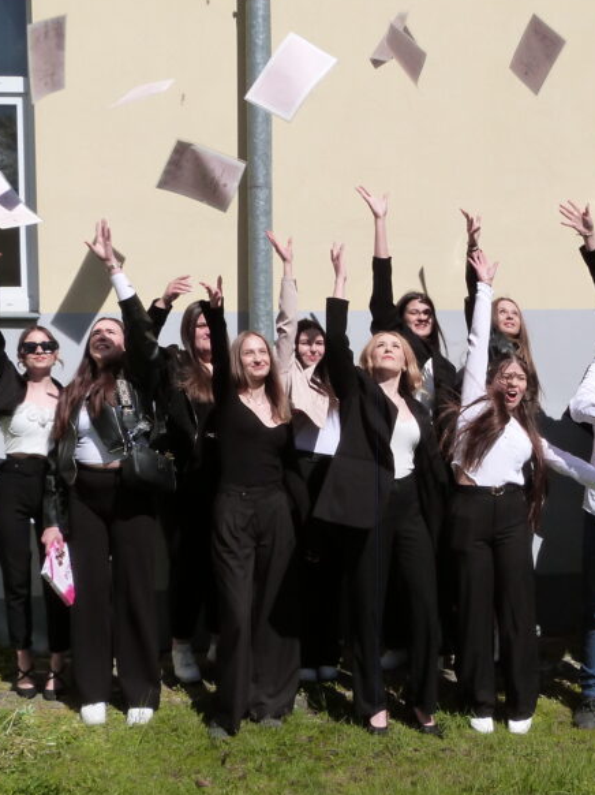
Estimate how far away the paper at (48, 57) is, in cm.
510.0
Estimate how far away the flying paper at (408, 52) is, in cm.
630.0
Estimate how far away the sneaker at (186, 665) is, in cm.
649.9
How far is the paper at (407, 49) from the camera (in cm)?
630.0
